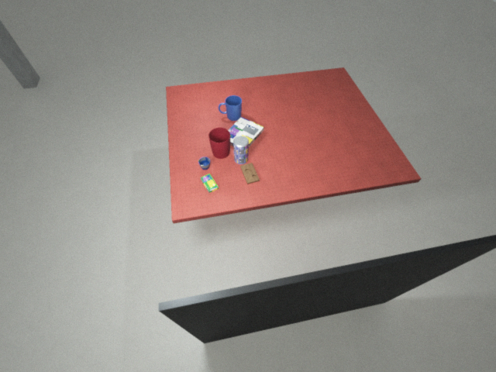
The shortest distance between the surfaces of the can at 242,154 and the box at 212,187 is 13 centimetres.
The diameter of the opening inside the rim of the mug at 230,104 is 8 centimetres.
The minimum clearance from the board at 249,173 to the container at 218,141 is 8 centimetres.
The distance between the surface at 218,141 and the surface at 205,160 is 12 centimetres.
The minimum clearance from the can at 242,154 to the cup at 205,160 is 11 centimetres.
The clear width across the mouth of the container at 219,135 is 9 centimetres.
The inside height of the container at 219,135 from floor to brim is 11 centimetres.
